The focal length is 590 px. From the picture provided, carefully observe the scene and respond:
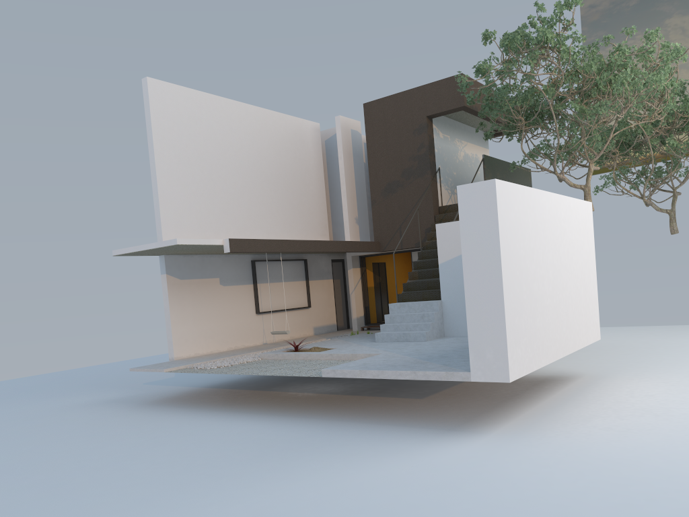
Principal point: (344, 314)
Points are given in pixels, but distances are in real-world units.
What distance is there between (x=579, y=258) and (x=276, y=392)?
592 centimetres

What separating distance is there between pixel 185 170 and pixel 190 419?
5.82 metres

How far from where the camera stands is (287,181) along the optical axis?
15340mm

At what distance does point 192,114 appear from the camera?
12.9 m

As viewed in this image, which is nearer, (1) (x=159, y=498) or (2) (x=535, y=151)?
(1) (x=159, y=498)

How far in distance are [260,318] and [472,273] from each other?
8123 mm

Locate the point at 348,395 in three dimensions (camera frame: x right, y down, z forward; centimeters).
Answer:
(8, 143, 1049)

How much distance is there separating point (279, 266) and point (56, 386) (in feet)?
21.4

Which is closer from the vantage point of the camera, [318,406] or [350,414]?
[350,414]

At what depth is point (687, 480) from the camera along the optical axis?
5131mm

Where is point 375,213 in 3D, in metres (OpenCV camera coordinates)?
(0.78, -2.58, 15.11)

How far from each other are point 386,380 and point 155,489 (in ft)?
21.0

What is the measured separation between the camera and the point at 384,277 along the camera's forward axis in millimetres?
17365

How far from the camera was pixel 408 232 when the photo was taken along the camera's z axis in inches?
574

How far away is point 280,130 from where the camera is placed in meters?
15.2

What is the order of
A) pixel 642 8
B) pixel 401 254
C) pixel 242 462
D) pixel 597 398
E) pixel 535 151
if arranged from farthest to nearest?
pixel 642 8 > pixel 401 254 > pixel 535 151 > pixel 597 398 > pixel 242 462

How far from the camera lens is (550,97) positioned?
426 inches

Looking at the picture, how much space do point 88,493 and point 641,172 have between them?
1804 cm

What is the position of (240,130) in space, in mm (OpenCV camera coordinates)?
(-2463, -4352, 14076)

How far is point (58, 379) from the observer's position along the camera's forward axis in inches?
660

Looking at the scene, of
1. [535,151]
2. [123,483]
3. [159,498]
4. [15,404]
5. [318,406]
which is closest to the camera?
[159,498]

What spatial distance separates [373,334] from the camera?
13765mm

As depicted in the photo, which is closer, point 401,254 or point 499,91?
point 499,91
